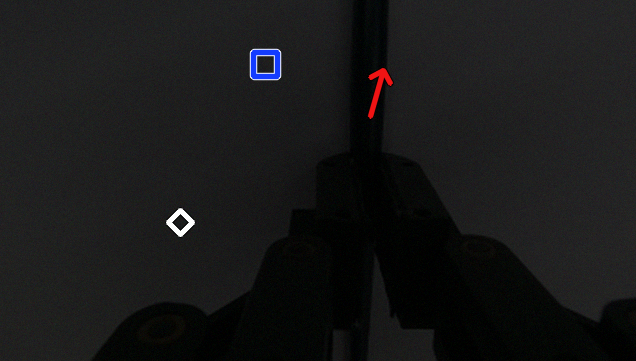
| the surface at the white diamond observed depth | 4.1 inches. |
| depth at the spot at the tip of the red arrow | 3.6 inches. |
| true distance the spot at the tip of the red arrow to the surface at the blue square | 1.0 inches. |
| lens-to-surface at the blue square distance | 3.7 inches. |
